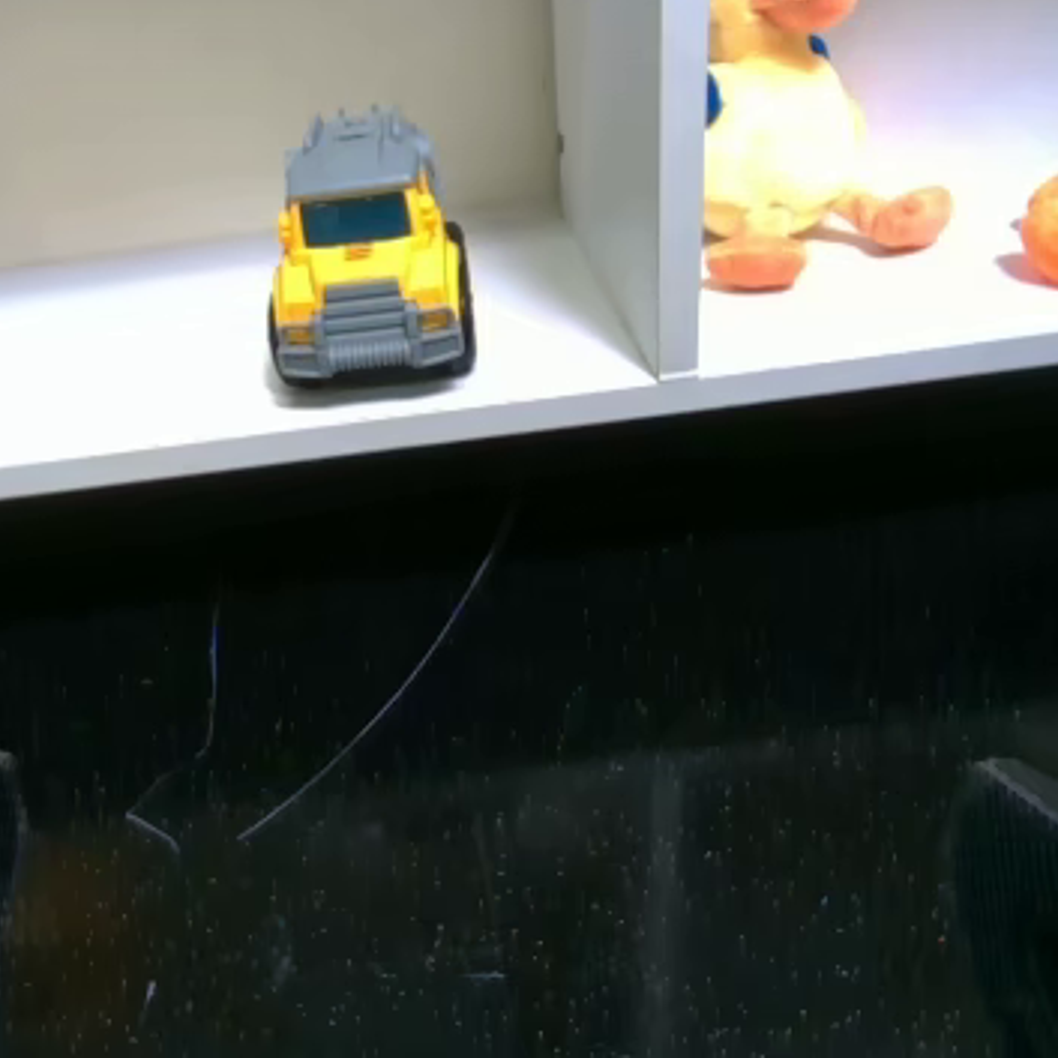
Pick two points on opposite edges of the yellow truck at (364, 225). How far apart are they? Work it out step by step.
Actual span ≈ 8.1 cm
Edge pixels: (357, 119), (374, 376)
Span in pixels = √((374 − 357)² + (376 − 119)²) = 258 px
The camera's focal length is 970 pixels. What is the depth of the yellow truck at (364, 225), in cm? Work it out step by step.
Depth = focal length × actual span ÷ span in pixels = 970 × 8.1 ÷ 258 = 30.5 cm
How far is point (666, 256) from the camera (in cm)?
27.7
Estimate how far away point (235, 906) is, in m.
0.270
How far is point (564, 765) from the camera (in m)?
0.300
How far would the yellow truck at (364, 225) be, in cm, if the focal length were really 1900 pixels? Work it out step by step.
Depth = focal length × actual span ÷ span in pixels = 1900 × 8.1 ÷ 258 = 59.7 cm
